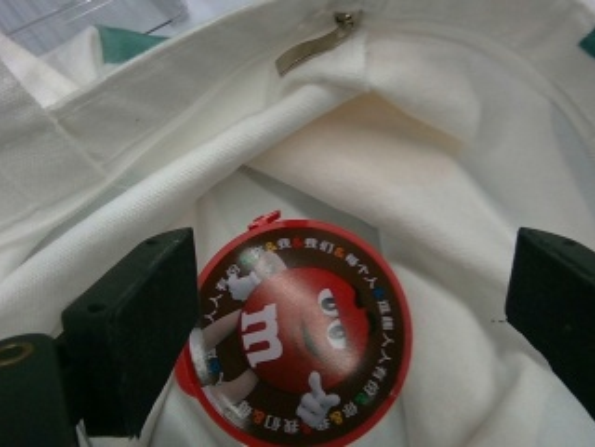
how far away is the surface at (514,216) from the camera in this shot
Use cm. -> 17.3cm.
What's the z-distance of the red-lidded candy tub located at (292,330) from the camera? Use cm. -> 10.9cm.
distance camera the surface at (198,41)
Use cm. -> 12.9cm.
